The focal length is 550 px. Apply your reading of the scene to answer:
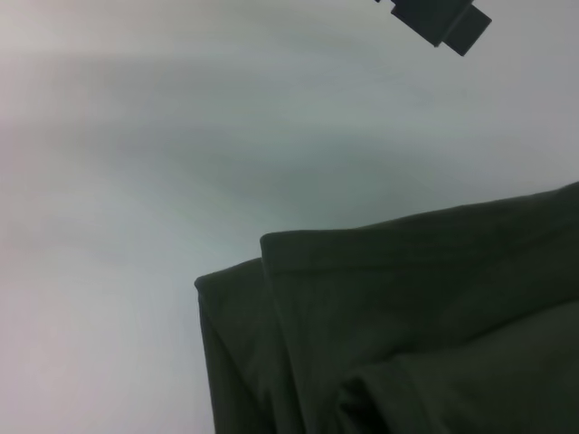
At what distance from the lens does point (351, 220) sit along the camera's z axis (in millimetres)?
307

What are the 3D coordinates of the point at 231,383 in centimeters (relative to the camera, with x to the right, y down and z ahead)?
(-2.6, 6.8, 22.6)

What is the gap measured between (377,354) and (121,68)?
259 millimetres

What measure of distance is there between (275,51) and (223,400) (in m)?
0.274

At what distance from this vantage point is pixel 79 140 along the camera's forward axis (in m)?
0.321

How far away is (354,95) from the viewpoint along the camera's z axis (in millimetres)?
386

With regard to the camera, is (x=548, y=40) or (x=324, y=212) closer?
(x=324, y=212)

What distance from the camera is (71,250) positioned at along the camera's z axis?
0.890 feet

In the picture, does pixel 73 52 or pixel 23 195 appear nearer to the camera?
pixel 23 195

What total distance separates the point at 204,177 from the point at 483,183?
0.559ft

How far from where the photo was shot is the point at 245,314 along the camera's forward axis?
24.3 centimetres

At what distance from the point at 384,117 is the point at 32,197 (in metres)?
0.223

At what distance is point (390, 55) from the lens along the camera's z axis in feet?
1.395

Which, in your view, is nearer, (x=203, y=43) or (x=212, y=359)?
(x=212, y=359)

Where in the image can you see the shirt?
[406,316]

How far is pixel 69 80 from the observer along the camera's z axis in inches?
13.98

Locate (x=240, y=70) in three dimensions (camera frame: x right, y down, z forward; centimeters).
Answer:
(-3.8, -10.4, 38.7)

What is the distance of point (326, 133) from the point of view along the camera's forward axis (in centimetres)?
35.5
